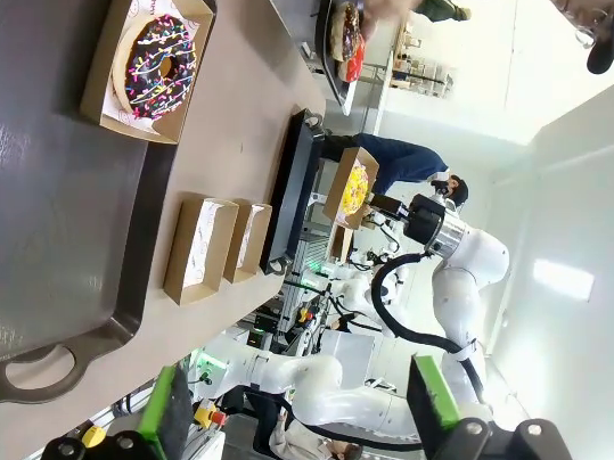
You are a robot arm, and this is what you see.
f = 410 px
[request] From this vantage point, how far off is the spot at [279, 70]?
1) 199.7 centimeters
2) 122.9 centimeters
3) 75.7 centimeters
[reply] 3
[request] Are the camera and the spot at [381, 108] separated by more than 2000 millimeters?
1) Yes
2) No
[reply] 1
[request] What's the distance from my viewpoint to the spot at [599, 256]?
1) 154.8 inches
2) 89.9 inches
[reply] 2
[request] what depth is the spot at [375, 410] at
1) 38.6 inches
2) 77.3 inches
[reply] 1
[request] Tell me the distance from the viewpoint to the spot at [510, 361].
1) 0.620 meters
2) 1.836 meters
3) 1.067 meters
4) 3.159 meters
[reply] 4
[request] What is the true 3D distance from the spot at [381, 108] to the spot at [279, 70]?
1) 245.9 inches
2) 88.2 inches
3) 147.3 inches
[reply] 3
